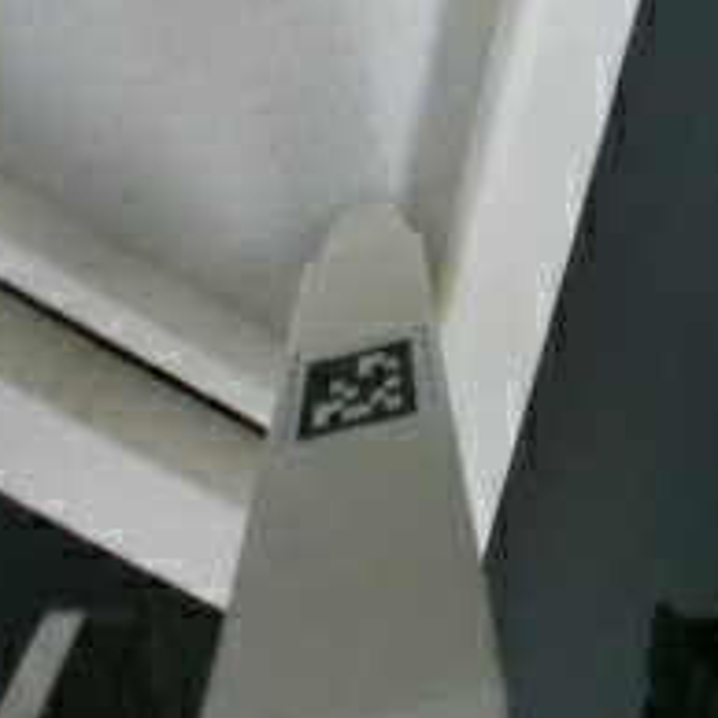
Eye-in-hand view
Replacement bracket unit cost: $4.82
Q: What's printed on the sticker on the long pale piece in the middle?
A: A black-and-white blocky square marker.
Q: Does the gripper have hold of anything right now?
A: I can't see it clearly holding anything; the dark parts at the bottom edges aren't visibly closed on an object.
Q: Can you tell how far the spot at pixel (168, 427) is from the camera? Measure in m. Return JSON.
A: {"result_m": 0.18}
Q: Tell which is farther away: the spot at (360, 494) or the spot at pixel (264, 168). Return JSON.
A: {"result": "spot at pixel (264, 168)"}
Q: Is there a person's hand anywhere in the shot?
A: No, no hand visible.
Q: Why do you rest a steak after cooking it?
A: Resting lets the juices settle so less runs out when you cut it.
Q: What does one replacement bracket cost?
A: One replacement bracket costs $4.82.
